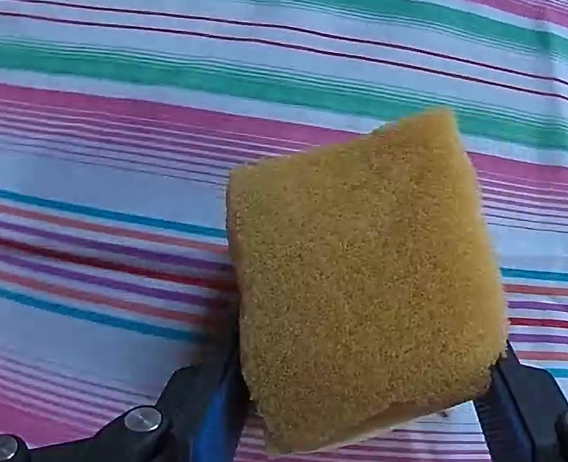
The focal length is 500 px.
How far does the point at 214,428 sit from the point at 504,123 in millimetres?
138

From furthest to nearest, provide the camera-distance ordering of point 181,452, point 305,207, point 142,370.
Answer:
point 142,370 → point 305,207 → point 181,452

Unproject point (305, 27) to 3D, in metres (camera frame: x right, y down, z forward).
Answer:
(0.006, -0.074, 0.171)

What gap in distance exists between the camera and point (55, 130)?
0.510ft

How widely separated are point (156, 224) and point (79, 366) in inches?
1.89

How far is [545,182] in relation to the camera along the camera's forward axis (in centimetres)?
15.3

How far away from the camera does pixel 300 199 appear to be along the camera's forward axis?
104 millimetres

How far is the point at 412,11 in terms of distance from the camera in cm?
17.5

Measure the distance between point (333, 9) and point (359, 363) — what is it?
0.136 metres

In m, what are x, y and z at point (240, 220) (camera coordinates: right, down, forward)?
(-0.009, -0.002, 0.105)

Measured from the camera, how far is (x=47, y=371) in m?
0.131

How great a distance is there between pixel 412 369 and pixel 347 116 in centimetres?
9.5

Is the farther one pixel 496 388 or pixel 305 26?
pixel 305 26

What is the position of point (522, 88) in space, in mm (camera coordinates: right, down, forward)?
(88, -53, 166)

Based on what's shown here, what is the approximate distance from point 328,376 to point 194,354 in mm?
54

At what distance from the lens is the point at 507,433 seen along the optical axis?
0.266 ft

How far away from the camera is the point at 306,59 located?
167 millimetres

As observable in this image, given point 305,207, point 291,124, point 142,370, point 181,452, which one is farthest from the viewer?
point 291,124

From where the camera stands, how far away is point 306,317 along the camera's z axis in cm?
9.6

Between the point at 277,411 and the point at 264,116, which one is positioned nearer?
the point at 277,411

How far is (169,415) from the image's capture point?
0.086m

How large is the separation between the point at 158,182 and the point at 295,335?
7.7 cm
